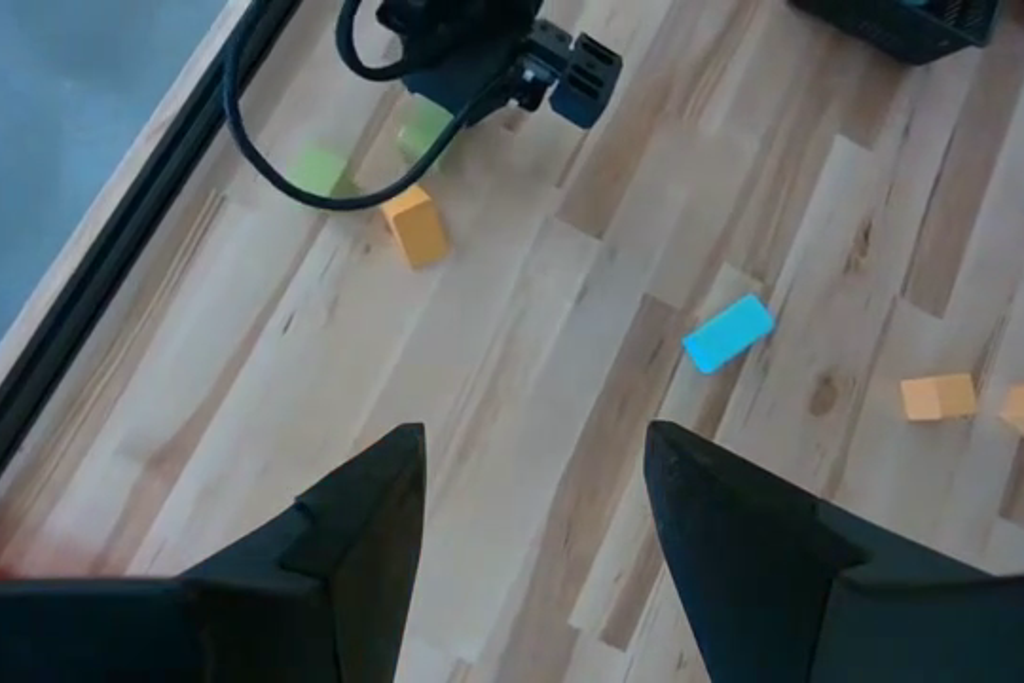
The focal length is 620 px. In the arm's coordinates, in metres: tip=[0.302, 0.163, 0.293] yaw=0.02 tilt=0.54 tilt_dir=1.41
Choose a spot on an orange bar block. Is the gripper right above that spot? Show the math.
Orange bar block: pixel (941, 397)
Going straight down, the gripper lands at: (457, 460)
Offset right in the image ≈ 0.338 m
Offset up in the image ≈ 0.041 m
Image right, in the arm's axes = (cos(yaw), sin(yaw)) = (cos(0.02), sin(0.02)) = (1.000, 0.020)
Image up, in the arm's axes = (-sin(yaw), cos(yaw)) = (-0.020, 1.000)
Move = offset right × image right + offset up × image up = 0.338 × (1.000, 0.020) + 0.041 × (-0.020, 1.000) = (0.337, 0.048) m
Target = tip + move = (0.302, 0.163) + (0.337, 0.048) = (0.639, 0.211) m
Distance to move = √(0.337² + 0.048²) = 0.340 m
Lined up (within 0.02 m)? 0.340 ≥ 0.02, so no
